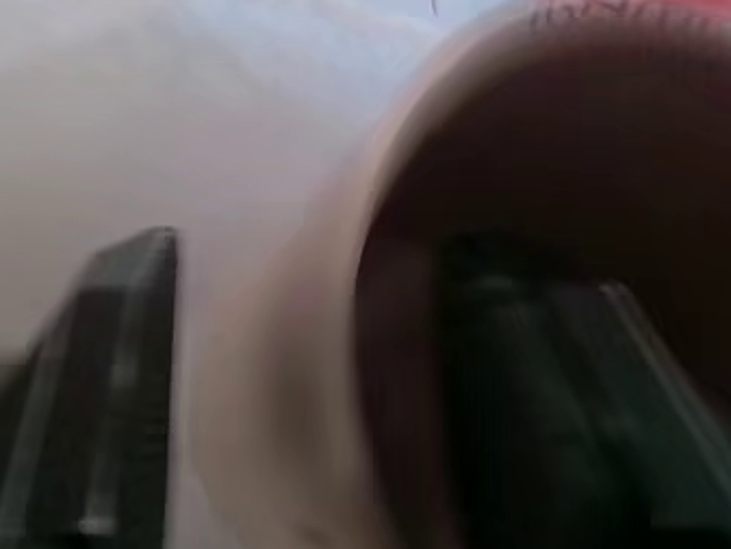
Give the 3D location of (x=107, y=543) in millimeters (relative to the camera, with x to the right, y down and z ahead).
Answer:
(-18, 19, 59)

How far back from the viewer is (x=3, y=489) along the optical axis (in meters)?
0.058

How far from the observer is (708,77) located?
0.090 m

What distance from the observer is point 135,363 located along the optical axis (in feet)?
0.219

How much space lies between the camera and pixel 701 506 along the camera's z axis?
0.065 metres

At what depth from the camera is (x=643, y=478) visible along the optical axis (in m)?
0.066

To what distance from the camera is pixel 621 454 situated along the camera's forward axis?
67 millimetres

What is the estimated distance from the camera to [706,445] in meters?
0.067

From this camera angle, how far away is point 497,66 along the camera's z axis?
0.089 metres

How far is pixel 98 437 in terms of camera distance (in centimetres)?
6.2
